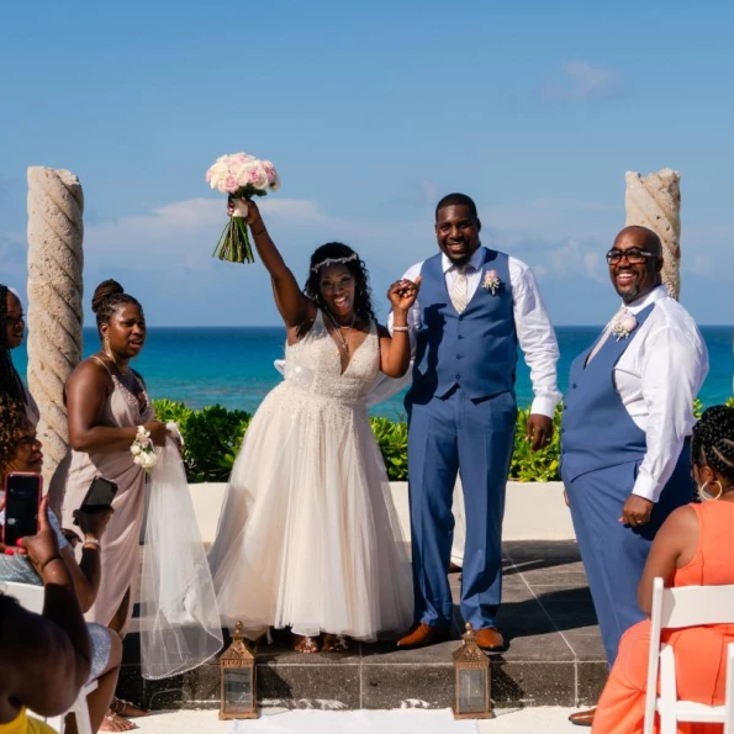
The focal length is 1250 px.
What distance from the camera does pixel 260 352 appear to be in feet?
255

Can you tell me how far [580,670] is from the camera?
556 cm

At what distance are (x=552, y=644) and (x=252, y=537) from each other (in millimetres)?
1473

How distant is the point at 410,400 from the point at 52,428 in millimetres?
3522

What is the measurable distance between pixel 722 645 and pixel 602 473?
1094 mm

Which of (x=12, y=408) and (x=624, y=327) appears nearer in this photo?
(x=12, y=408)

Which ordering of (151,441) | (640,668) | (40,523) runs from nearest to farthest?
1. (40,523)
2. (640,668)
3. (151,441)

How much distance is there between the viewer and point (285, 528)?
18.6 feet

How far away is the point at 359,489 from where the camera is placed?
5.67 m

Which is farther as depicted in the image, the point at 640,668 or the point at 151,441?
the point at 151,441

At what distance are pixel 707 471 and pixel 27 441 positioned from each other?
2.17m

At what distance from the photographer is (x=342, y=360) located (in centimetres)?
569

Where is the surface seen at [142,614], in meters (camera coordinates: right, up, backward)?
(-1.00, -1.10, -5.54)

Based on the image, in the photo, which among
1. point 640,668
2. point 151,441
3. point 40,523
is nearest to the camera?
point 40,523

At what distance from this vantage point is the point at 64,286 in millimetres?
8472

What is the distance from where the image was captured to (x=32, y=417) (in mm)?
5432

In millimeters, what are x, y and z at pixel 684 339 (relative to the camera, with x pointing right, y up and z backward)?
(1218, 104, -4825)

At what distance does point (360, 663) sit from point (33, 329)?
404cm

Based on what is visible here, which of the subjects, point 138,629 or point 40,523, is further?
point 138,629

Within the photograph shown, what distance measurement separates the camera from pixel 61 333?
27.9ft

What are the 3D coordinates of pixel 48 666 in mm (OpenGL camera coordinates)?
(-753, -709, -2950)

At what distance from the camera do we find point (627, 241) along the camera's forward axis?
4937 millimetres

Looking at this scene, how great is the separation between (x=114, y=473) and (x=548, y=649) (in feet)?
6.94
